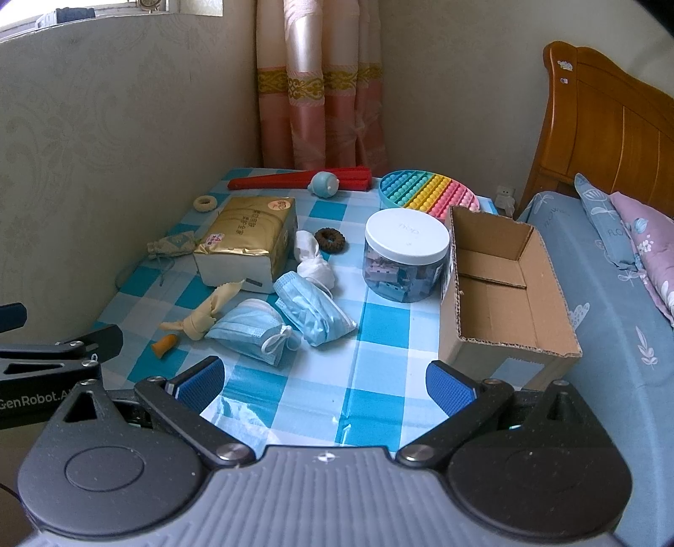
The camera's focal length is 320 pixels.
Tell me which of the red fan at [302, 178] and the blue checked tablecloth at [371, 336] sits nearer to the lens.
The blue checked tablecloth

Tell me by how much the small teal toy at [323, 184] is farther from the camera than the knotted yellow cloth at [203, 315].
Approximately 20.2 cm

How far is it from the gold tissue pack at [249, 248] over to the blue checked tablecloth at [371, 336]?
Approximately 15.8 cm

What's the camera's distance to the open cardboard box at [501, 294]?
Approximately 35.7 cm

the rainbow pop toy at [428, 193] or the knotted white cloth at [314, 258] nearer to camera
The knotted white cloth

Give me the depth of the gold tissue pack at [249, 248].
Approximately 32.7 cm

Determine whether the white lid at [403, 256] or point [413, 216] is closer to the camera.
The white lid at [403, 256]

